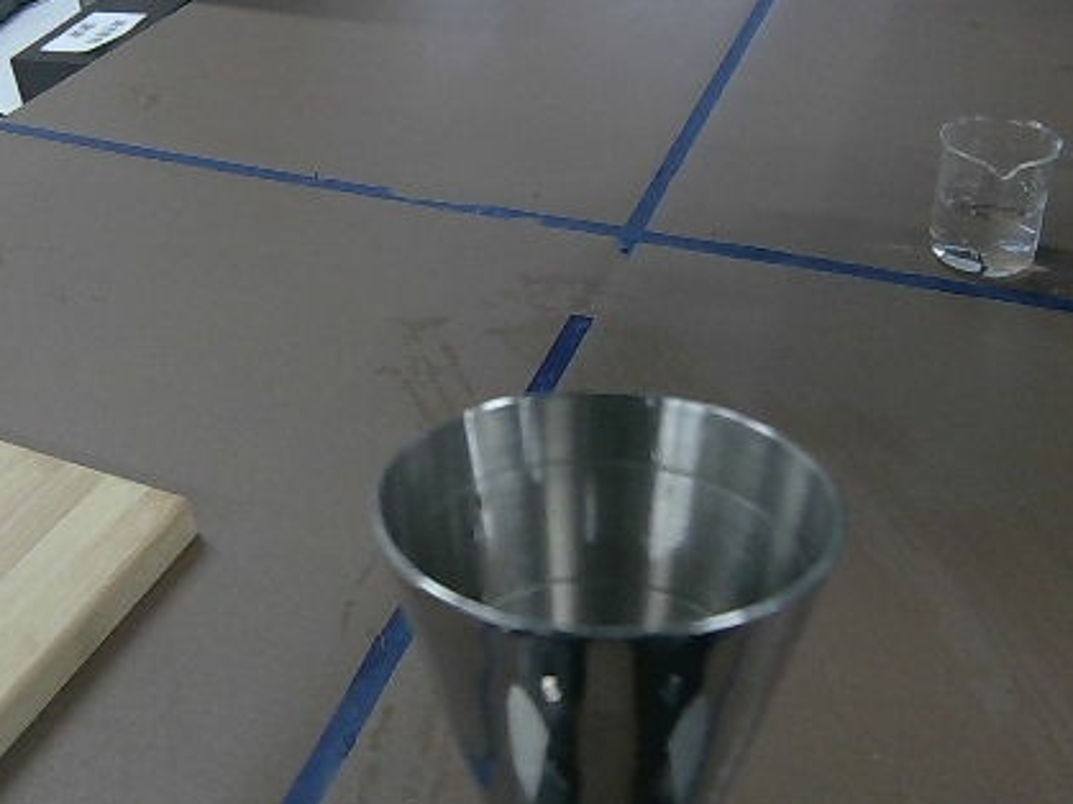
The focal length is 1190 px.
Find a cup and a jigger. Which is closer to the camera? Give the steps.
Cup: pixel (997, 226), depth ≈ 52.2 cm
Jigger: pixel (610, 559), depth ≈ 18.9 cm
Compare the depths: 18.9 < 52.2
Closer to the camera: jigger
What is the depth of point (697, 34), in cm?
77.5
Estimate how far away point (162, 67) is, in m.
0.772
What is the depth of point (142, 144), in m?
0.678
